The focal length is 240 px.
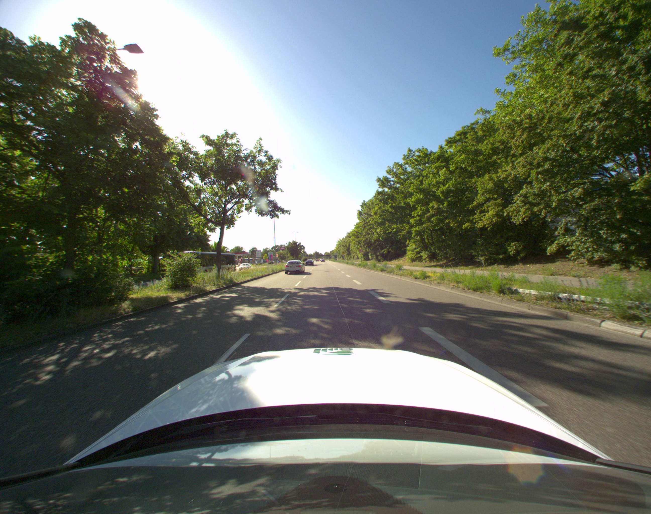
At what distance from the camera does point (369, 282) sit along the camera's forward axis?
14657mm

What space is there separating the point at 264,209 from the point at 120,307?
13.8m

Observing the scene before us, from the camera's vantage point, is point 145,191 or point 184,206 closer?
point 145,191

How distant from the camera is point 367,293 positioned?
1042cm

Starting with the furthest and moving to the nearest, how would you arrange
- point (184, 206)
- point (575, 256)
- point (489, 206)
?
point (184, 206)
point (489, 206)
point (575, 256)

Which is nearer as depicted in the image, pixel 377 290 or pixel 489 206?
pixel 377 290

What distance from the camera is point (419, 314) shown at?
639 centimetres

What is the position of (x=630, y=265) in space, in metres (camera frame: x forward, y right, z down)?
(8.76, 10.82, 0.37)

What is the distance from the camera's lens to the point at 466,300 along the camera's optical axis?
8.17 m

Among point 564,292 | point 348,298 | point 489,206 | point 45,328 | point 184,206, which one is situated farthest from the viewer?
point 184,206

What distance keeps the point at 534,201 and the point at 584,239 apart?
2.75 meters

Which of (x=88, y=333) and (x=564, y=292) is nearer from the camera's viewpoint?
(x=88, y=333)

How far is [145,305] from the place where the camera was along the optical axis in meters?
7.76

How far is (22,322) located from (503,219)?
803 inches

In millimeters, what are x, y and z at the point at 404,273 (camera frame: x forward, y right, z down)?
(17836, 5468, 1294)

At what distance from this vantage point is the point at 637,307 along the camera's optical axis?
4.85m

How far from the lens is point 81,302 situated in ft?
22.7

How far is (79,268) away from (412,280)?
15.0m

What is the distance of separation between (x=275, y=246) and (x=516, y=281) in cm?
3885

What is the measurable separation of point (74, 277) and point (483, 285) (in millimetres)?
12332

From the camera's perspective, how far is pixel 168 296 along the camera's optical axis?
9.24 m

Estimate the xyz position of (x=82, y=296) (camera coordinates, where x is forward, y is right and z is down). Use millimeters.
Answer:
(6696, -6804, 1108)

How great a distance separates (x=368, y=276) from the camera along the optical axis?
64.4ft
